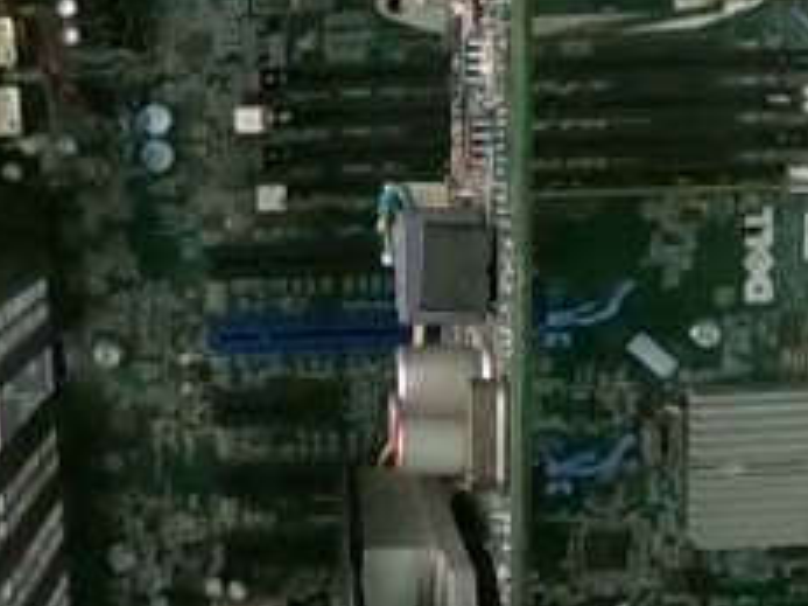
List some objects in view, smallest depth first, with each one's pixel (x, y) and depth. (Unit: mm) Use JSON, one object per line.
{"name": "blue plastic part", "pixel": [589, 464], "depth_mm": 373}
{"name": "blue plastic part", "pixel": [243, 334], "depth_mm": 377}

